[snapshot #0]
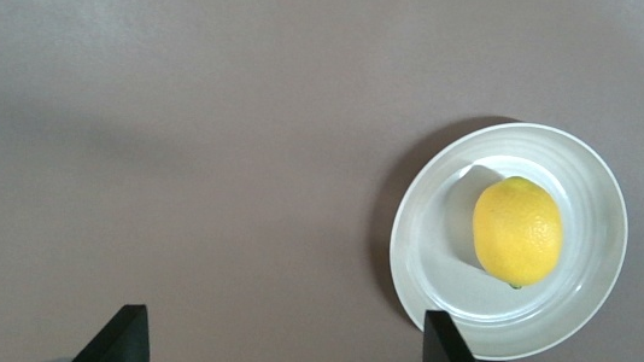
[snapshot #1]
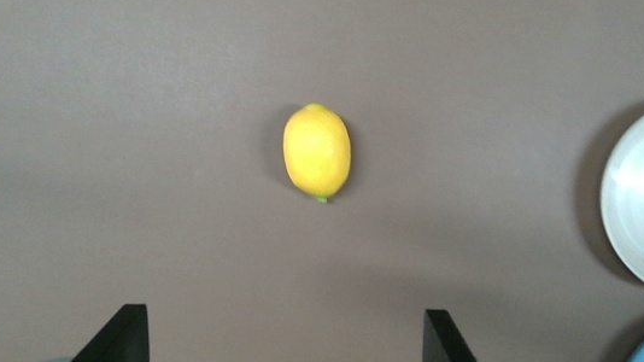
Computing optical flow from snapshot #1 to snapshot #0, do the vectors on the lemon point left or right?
Right
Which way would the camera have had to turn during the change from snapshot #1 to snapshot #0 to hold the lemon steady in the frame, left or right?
Right
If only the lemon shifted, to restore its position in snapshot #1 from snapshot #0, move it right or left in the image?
Left
